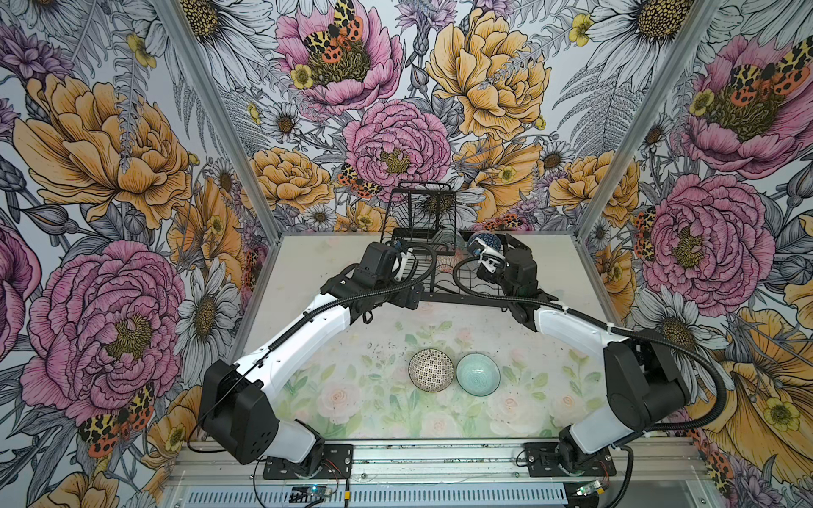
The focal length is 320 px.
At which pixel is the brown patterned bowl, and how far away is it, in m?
(430, 369), 0.890 m
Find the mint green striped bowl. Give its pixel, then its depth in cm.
(477, 374), 87.9 cm
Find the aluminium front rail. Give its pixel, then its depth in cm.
(373, 460), 76.9 cm
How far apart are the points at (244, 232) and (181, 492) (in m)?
0.71
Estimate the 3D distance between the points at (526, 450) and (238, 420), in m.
0.65
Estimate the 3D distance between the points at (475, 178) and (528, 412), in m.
0.73
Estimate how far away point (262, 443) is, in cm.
45.3
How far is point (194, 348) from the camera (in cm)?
82.7
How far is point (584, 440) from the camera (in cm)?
62.8
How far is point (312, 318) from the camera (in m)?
0.51
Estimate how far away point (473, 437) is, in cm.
79.5
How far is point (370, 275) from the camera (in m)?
0.61
